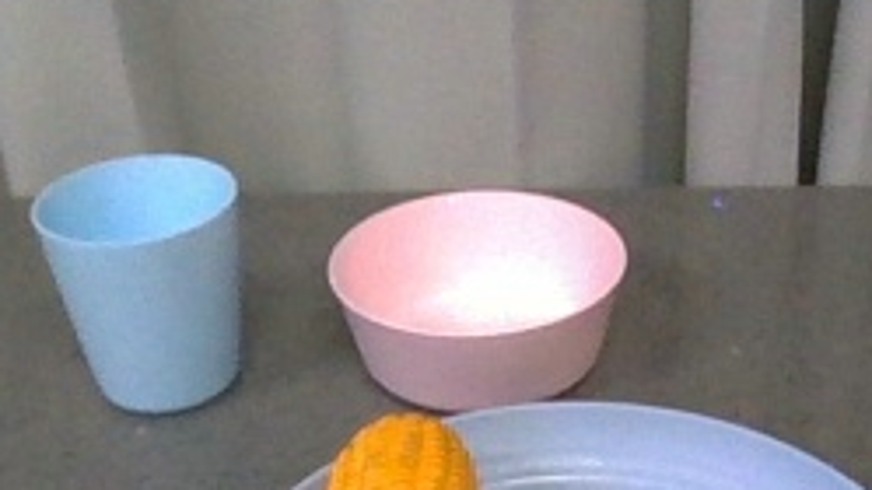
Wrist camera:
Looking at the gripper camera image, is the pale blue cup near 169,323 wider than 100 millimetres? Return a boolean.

False

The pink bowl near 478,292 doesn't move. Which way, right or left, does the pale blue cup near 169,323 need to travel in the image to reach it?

Right

